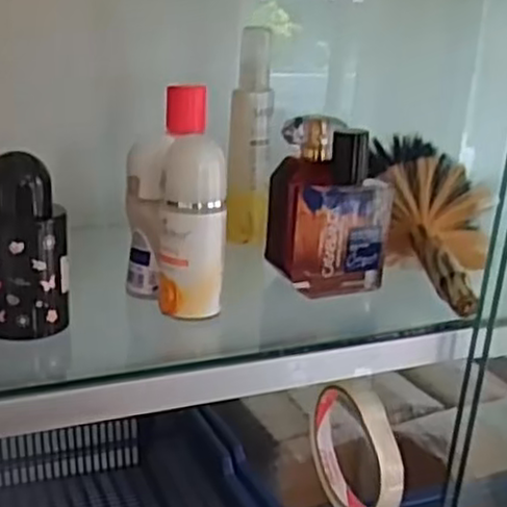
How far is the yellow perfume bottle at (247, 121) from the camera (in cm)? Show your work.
Edge pixels: (256, 25), (243, 244)
Actual size ≈ 17.0 cm
Size in pixels = sqrt((256 - 243)^2 + (244 - 25)^2) = 219 px
Focal length ≈ 760 px
Distance = focal length * actual size / size in pixels = 760 * 17.0 / 219 = 59.0 cm
